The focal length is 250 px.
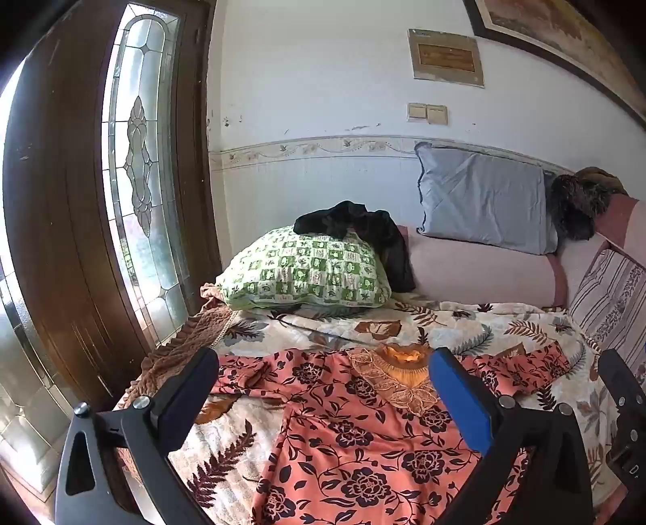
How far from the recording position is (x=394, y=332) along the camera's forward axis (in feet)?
2.107

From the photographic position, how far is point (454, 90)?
0.705 meters

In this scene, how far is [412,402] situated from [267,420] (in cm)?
28.7

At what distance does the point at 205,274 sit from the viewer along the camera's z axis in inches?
45.93

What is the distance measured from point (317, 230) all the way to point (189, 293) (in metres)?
0.729

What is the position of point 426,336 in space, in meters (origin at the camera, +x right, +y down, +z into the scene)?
(0.286, 0.160, 0.625)

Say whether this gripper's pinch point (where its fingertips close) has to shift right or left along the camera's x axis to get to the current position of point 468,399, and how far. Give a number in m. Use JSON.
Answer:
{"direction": "right", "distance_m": 0.054}

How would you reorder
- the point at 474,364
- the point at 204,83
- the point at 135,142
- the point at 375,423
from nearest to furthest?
the point at 375,423 < the point at 474,364 < the point at 135,142 < the point at 204,83

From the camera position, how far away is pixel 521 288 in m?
0.675

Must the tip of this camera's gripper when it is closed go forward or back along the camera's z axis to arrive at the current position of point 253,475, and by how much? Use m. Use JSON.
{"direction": "forward", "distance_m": 0.159}

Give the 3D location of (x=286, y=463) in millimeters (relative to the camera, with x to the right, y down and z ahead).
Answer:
(-58, 297, 313)

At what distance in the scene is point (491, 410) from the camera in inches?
2.34

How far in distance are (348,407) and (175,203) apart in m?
1.038

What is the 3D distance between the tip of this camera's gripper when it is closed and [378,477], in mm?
330

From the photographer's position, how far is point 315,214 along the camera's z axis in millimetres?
802

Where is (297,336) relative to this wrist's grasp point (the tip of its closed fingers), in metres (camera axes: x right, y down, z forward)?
(-0.066, 0.121, 0.517)

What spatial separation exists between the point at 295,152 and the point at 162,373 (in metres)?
1.003

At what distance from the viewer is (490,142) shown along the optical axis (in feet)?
2.452

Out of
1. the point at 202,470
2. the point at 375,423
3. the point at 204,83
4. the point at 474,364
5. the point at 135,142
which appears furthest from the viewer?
the point at 204,83

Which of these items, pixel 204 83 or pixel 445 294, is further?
pixel 204 83

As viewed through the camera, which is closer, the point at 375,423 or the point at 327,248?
the point at 375,423

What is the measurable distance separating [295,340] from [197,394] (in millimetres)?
564

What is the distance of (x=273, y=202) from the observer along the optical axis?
1151 millimetres

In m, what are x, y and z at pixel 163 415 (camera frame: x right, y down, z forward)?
(-0.052, 0.045, 0.059)

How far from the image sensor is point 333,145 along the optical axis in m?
0.963

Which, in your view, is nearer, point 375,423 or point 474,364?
point 375,423

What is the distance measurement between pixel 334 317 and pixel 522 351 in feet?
1.920
